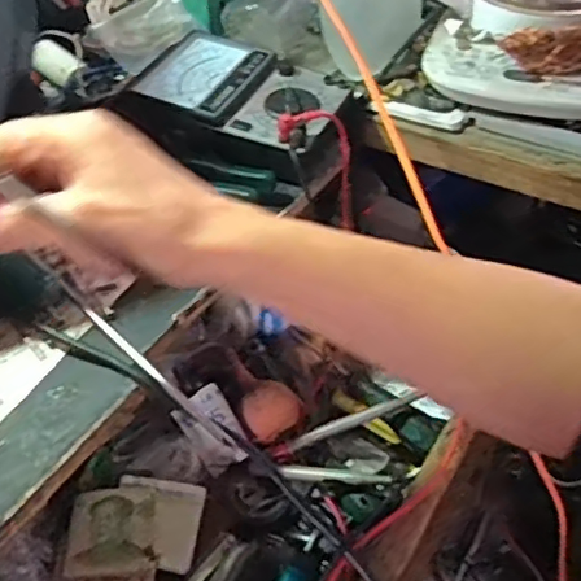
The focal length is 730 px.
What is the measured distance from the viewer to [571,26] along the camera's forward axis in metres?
0.553

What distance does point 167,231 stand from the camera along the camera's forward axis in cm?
33.4

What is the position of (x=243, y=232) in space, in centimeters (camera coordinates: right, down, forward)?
(-2.2, -2.8, 34.6)

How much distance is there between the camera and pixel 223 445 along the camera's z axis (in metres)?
0.587

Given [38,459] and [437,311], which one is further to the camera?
[38,459]

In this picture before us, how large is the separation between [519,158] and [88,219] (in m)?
0.372

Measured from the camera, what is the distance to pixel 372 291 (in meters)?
0.351

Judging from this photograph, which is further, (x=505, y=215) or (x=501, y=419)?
(x=505, y=215)

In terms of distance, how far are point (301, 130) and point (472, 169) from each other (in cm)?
15.1

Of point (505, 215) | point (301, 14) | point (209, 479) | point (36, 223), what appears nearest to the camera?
point (36, 223)

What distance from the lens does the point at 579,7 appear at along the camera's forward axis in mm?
586

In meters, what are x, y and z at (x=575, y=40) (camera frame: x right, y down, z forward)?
(0.223, -0.195, 0.548)

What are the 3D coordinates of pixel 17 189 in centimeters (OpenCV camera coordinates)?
(-11.8, -4.4, 31.1)

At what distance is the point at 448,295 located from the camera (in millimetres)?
348

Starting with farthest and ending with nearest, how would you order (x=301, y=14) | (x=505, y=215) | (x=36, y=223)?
(x=505, y=215), (x=301, y=14), (x=36, y=223)

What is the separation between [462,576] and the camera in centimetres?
107.8

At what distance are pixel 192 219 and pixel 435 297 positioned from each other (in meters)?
0.121

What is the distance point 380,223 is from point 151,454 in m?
0.310

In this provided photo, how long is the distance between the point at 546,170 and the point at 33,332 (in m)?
0.393

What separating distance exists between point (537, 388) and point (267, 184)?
0.262 metres

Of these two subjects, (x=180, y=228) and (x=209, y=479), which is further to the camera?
(x=209, y=479)

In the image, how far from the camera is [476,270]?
35.7 cm

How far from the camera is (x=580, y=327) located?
0.340 metres
